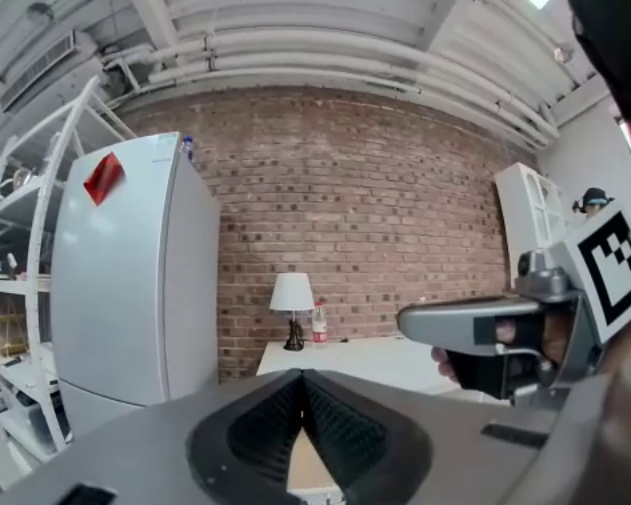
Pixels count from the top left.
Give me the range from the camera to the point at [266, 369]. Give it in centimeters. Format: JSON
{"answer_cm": 61.9}
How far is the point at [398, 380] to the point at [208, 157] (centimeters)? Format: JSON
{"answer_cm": 149.2}
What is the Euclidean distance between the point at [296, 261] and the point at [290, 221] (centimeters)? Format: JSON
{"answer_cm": 23.0}
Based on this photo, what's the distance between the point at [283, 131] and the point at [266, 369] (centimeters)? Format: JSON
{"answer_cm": 135.8}
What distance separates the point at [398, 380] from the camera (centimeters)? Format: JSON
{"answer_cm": 54.0}
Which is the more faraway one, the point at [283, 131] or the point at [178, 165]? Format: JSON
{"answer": "point at [283, 131]"}
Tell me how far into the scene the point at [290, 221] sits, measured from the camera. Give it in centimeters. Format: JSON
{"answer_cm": 112.4}
